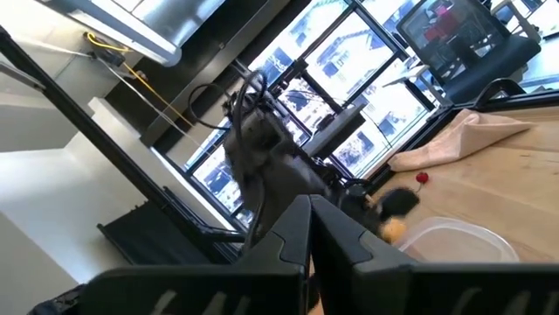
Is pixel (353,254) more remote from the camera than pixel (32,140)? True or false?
false
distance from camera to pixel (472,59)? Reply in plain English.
Looks like 2.19 m.
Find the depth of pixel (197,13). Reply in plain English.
The depth is 2.81 m.
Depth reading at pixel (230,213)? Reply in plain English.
It's about 3.52 m away.
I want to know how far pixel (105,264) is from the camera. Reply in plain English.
Pixel (105,264) sits about 2.34 m away.
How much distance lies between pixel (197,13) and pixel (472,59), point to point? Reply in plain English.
approx 2.52 m
